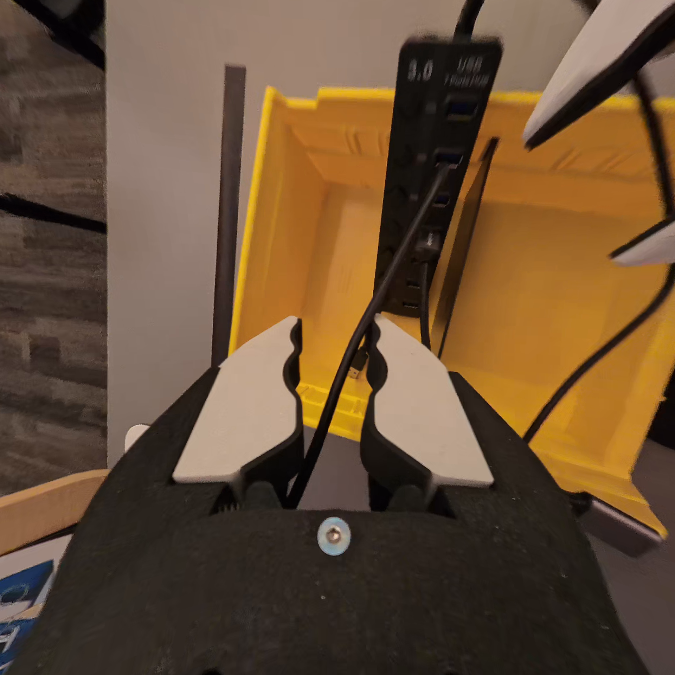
Depth estimate for the black hub seen at (434, 175), please.
[1] 166 millimetres
[2] 77 millimetres
=> [1]
Depth estimate for the spot at pixel (491, 234), please.
[1] 246 millimetres
[2] 79 millimetres
[3] 140 millimetres
[4] 433 millimetres
=> [1]
Depth estimate for the bin seen at (292, 226), please.
[1] 239 millimetres
[2] 113 millimetres
=> [1]
Depth estimate for the spot at pixel (438, 313), please.
[1] 244 millimetres
[2] 364 millimetres
=> [1]
Depth estimate for the spot at pixel (514, 332), please.
[1] 124 millimetres
[2] 250 millimetres
[3] 61 millimetres
[4] 504 millimetres
=> [2]
